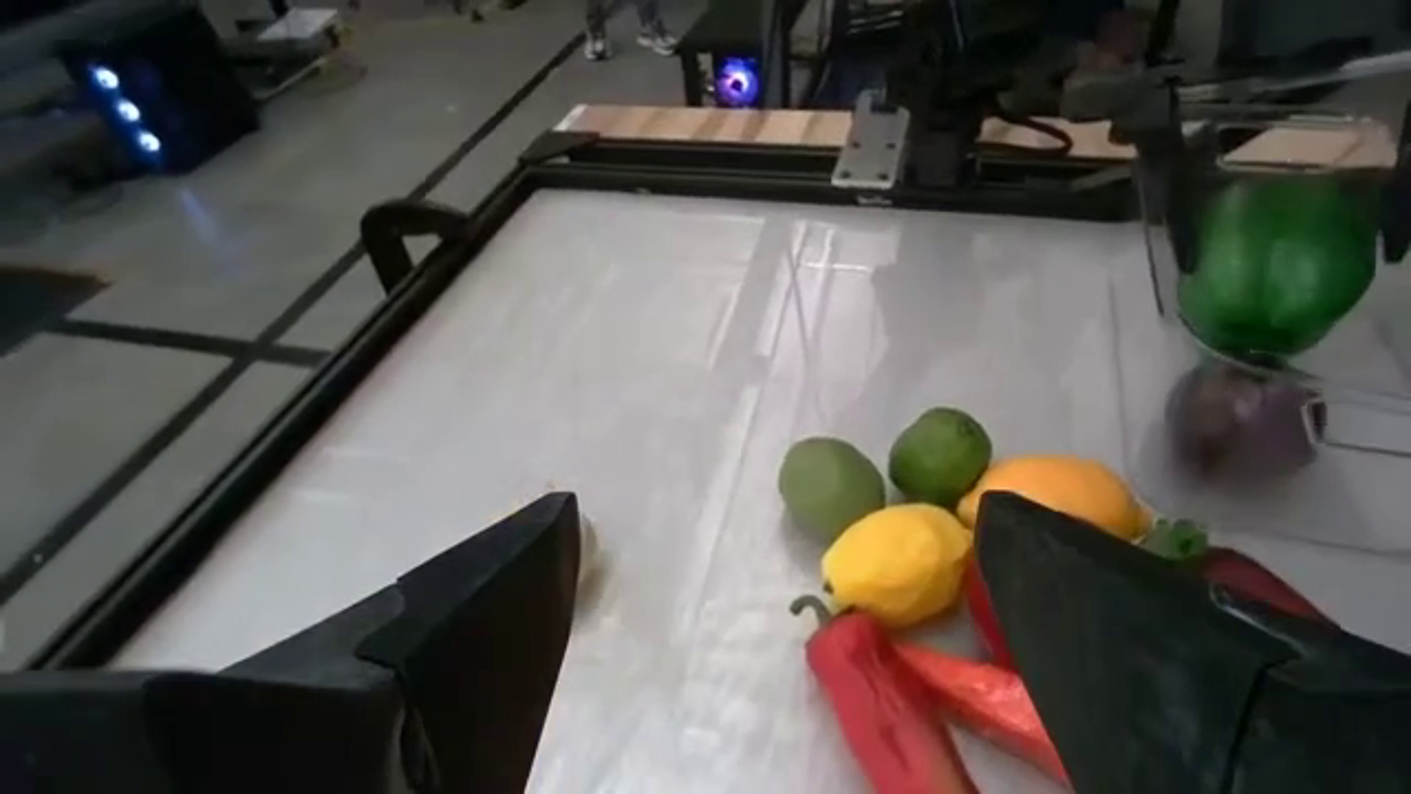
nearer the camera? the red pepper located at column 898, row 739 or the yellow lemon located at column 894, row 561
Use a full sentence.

Comparing the red pepper located at column 898, row 739 with the yellow lemon located at column 894, row 561, the nearer to the camera is the red pepper.

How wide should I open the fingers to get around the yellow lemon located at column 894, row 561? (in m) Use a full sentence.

For the yellow lemon located at column 894, row 561, the width is 0.056 m.

